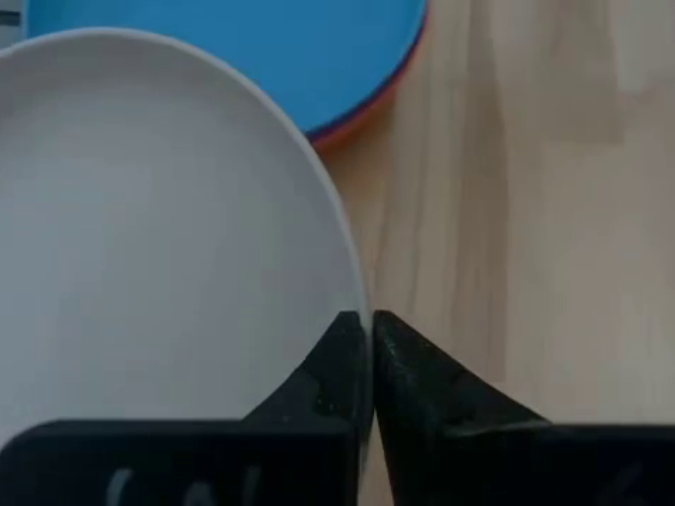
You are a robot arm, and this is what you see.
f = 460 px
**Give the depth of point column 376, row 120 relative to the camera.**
11 in

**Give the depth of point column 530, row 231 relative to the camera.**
10 in

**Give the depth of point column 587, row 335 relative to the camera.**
9 in

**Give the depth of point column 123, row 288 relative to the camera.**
6 in

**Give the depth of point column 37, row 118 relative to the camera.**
6 in

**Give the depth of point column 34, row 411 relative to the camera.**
6 in

